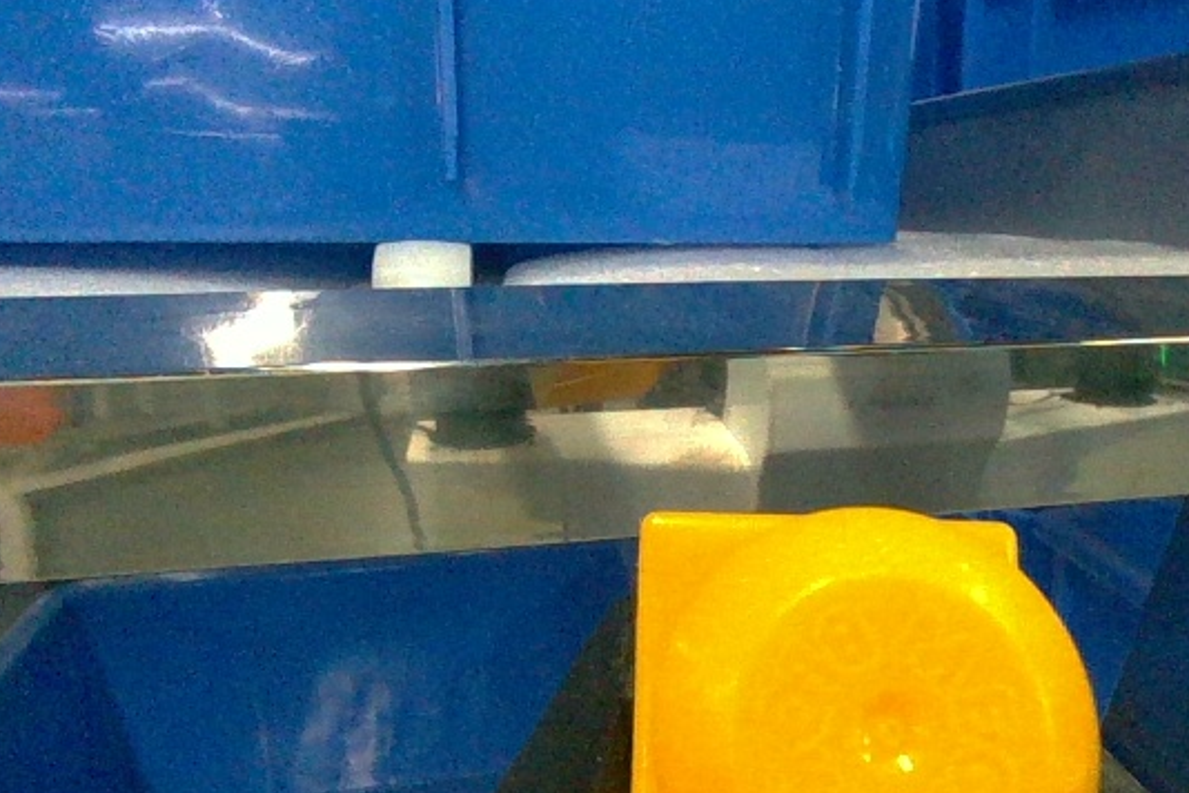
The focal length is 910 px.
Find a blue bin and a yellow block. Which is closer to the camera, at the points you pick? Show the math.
Blue bin: pixel (535, 61), depth ~ 20.9 cm
Yellow block: pixel (867, 722), depth ~ 6.0 cm
Compare the depths: 6.0 < 20.9
Closer to the camera: yellow block
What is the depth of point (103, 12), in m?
0.19
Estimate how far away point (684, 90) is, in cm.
22.0
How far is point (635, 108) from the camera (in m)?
0.22
